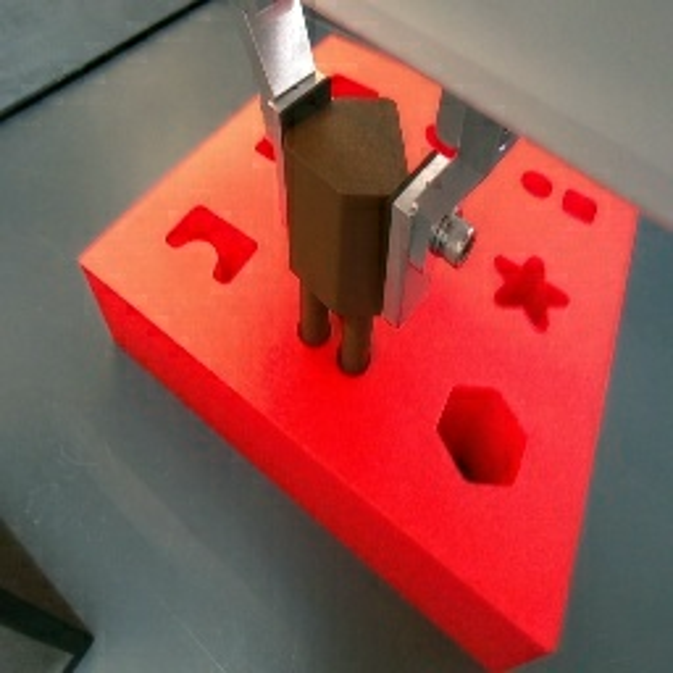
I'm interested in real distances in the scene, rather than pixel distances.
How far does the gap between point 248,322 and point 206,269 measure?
0.106ft

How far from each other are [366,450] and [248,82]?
0.30 m

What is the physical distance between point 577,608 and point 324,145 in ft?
0.60

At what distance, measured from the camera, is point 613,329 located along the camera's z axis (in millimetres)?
191

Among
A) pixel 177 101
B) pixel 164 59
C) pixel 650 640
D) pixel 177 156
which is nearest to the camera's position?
pixel 650 640

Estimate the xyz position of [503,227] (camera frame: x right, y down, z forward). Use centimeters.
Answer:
(9.4, -4.4, 22.0)

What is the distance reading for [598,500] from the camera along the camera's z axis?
205 millimetres

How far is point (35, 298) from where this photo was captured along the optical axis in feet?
0.79

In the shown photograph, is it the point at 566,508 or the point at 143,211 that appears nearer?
the point at 566,508

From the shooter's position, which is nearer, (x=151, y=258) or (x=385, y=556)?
(x=385, y=556)

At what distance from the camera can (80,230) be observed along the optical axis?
0.884 feet

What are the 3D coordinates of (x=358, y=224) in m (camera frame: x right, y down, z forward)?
(0.009, -0.024, 0.119)

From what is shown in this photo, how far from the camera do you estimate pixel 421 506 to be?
0.15 metres

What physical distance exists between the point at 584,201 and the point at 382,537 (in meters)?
0.19

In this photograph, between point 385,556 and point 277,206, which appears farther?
point 277,206

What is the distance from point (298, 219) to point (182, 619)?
0.13 m

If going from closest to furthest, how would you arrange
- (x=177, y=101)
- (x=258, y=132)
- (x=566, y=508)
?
(x=566, y=508)
(x=258, y=132)
(x=177, y=101)

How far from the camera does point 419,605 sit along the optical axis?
6.81 inches

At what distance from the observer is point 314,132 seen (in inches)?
4.99

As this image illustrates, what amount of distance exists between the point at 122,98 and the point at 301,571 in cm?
32.1

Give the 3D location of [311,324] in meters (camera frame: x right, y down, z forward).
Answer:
(-0.007, -0.004, 0.170)

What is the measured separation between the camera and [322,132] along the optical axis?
127 millimetres

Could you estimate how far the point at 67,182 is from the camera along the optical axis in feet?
0.95
